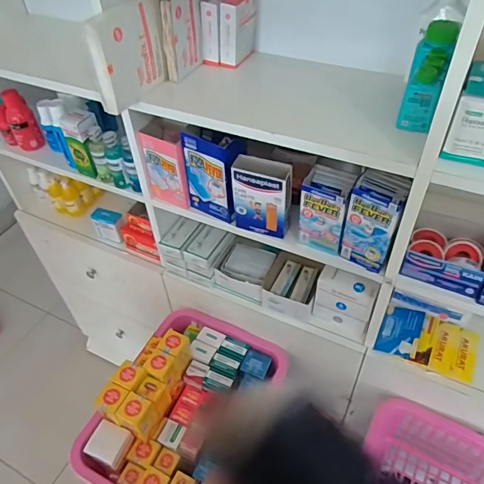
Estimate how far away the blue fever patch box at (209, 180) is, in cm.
77.3
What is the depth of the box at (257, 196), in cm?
73.4
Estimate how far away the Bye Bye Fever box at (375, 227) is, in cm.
68.0
